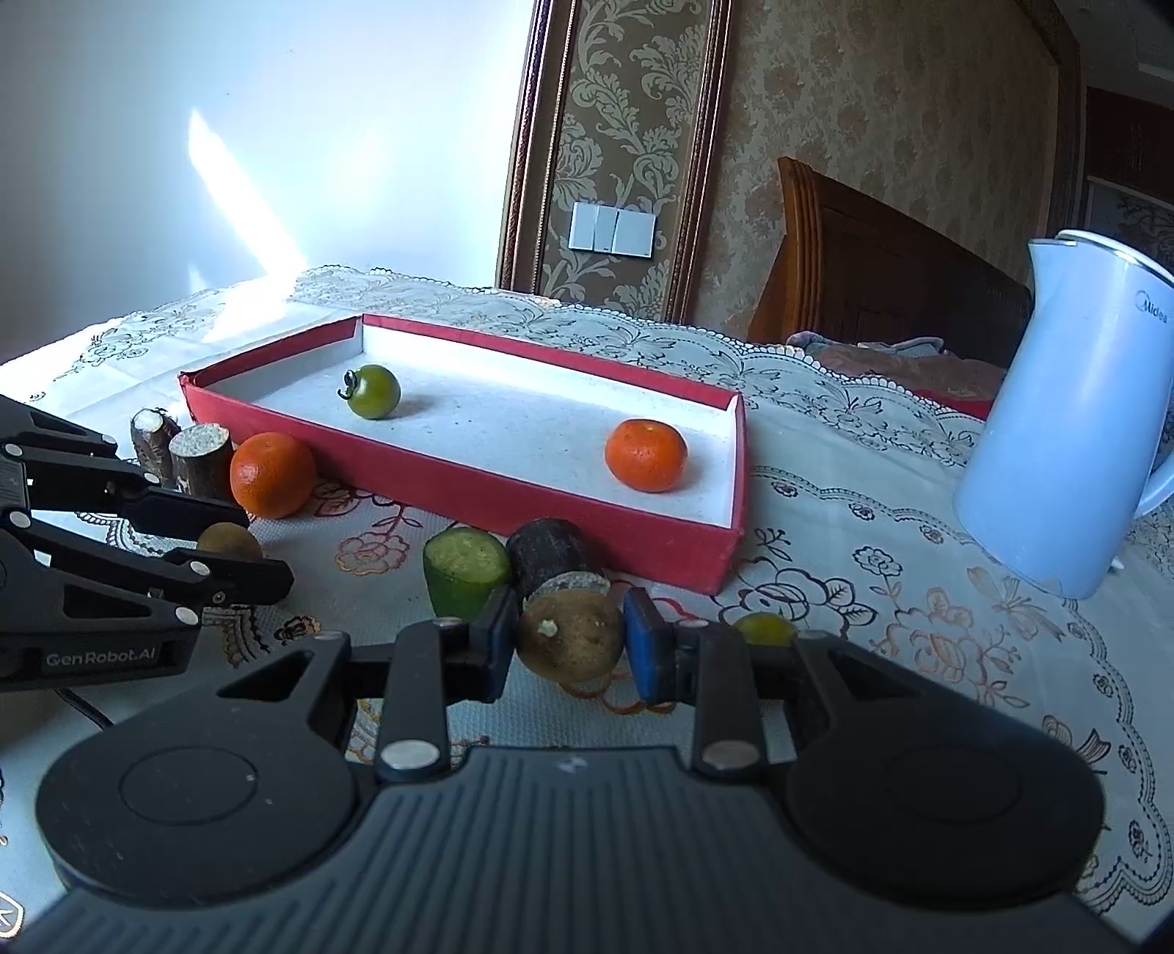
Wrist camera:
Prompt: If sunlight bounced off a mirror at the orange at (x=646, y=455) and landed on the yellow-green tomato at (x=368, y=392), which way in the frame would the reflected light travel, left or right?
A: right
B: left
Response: B: left

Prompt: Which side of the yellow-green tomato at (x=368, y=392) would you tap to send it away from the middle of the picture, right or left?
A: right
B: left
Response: A: right

